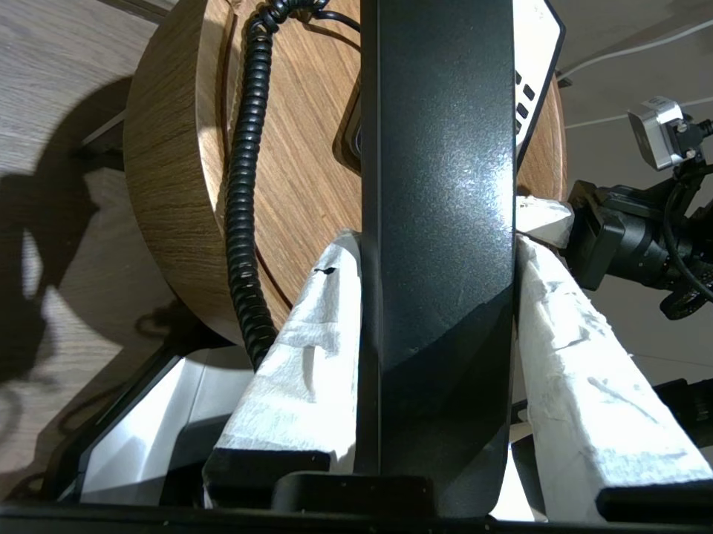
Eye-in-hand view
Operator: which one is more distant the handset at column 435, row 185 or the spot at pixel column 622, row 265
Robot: Of the two, the handset at column 435, row 185 and the spot at pixel column 622, row 265, the farther is the spot at pixel column 622, row 265.
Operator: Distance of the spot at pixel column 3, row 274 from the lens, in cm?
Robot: In camera coordinates, the spot at pixel column 3, row 274 has a depth of 69.2 cm.
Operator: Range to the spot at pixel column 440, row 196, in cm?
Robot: The spot at pixel column 440, row 196 sits 9.6 cm from the camera.
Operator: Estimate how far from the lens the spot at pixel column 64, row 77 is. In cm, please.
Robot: Measured from the camera, the spot at pixel column 64, row 77 is 72.5 cm away.
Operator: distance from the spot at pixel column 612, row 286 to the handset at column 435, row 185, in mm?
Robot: The real-world distance between the spot at pixel column 612, row 286 and the handset at column 435, row 185 is approximately 1041 mm.
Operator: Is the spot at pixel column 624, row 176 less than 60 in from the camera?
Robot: yes
